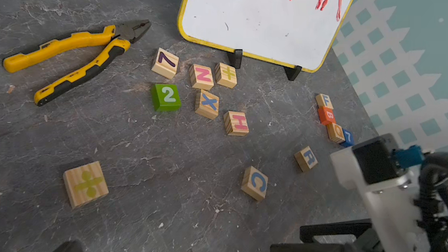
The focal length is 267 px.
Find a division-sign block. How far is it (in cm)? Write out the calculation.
Pixel: (85, 183)
Edges: (79, 166), (90, 201)
Apparent size = √((90 - 79)² + (201 - 166)²) = 37 px
Actual size ≈ 3.0 cm
Depth = focal length · actual size / apparent size = 267 · 3.0 / 37 = 21.6 cm
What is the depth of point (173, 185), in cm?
29.4
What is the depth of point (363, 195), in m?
0.220
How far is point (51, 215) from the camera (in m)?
0.222
